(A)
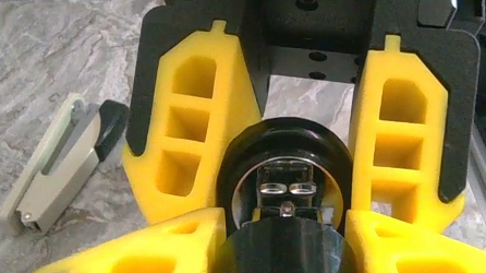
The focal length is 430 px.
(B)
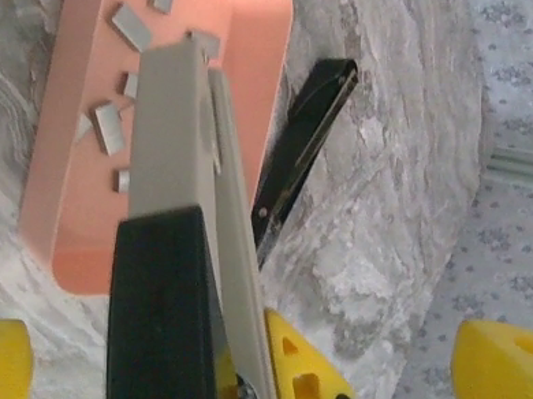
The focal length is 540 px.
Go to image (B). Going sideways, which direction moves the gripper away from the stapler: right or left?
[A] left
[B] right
B
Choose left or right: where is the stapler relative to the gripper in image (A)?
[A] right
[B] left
B
